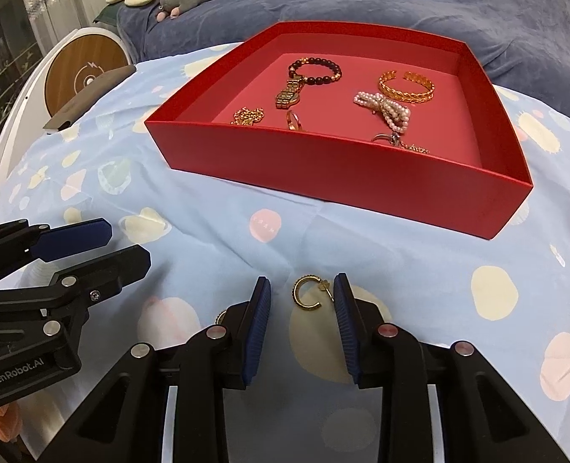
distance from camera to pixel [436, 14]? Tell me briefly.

17 inches.

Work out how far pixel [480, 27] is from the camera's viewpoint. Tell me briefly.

The camera is 16 inches from pixel [480, 27].

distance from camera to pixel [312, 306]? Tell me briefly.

Maybe 5 inches.

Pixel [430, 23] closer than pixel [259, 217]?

No.

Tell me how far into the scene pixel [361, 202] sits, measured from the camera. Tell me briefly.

I'd say 6 inches.

